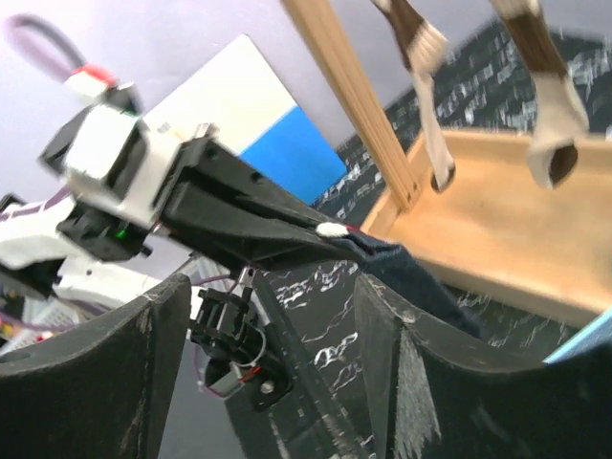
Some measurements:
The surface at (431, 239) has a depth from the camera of 627 mm.
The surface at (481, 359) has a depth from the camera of 70 mm.
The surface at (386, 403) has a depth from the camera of 99 mm.
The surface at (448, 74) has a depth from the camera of 845 mm.
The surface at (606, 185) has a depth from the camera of 546 mm.
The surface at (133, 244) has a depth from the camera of 356 mm.
